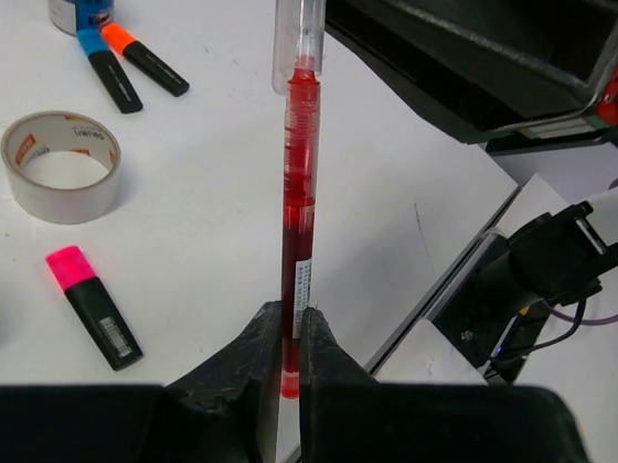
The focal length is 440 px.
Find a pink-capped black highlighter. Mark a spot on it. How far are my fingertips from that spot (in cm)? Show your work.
Where the fingertips would meet: pixel (292, 316), depth ≈ 14.9 cm
Pink-capped black highlighter: pixel (85, 292), depth ≈ 32.7 cm
Ahead = object depth - fingertip depth = 32.7 - 14.9 = 17.8 cm
Right of the fingertips ≈ -16.4 cm
Down from the fingertips ≈ 0.2 cm
Straight-line distance = √(ahead² + right² + down²) = √(17.8² + (-16.4)² + 0.2²) = 24.2 cm
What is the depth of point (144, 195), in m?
0.404
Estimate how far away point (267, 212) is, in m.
0.452
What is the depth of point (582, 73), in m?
0.104
